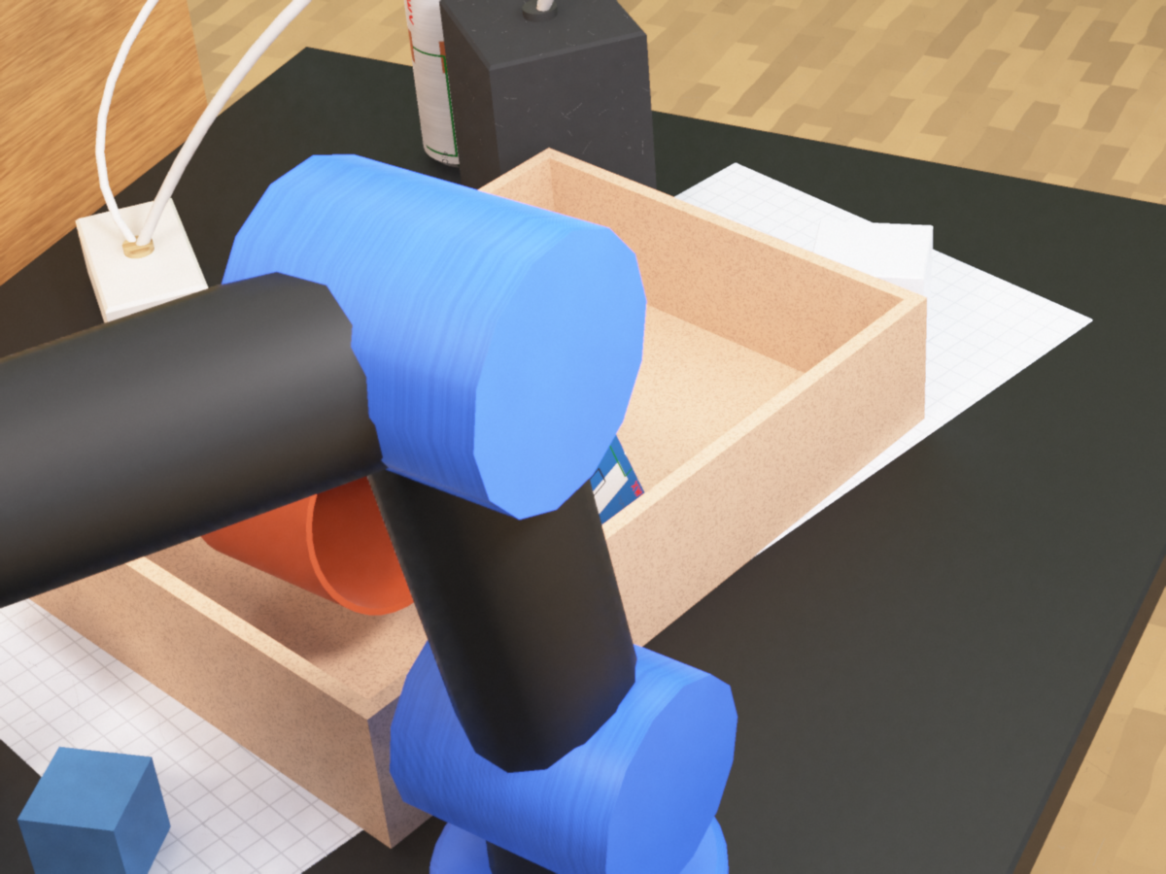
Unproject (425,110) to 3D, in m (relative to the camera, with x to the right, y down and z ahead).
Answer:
(-0.098, -0.203, 1.360)

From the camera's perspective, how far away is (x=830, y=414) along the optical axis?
1.057 meters

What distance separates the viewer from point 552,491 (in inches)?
26.06

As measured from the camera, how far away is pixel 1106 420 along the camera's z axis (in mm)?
1118

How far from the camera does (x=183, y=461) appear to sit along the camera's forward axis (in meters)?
0.623

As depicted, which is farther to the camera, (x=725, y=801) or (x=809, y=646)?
(x=809, y=646)

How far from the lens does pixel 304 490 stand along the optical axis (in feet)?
2.135

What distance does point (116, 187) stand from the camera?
155.6 cm

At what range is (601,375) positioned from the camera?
667 millimetres

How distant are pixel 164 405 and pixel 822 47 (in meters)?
2.276

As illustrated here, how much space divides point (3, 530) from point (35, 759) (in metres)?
0.393

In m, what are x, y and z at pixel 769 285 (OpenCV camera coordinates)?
(0.098, -0.080, 1.152)

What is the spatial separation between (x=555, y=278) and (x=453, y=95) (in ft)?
2.313

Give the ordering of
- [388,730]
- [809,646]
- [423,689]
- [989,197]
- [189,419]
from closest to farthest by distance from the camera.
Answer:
[189,419], [423,689], [388,730], [809,646], [989,197]

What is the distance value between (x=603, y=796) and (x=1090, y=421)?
0.455 m

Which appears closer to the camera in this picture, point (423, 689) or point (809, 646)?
point (423, 689)

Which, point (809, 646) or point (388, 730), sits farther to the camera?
point (809, 646)

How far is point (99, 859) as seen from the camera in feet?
2.934

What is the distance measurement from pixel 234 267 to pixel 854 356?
46.4 cm

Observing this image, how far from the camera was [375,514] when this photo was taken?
1.018 m

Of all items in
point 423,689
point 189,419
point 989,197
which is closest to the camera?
point 189,419

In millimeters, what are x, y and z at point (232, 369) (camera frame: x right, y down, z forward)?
(-100, -19, 624)

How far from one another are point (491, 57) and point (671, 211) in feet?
0.453
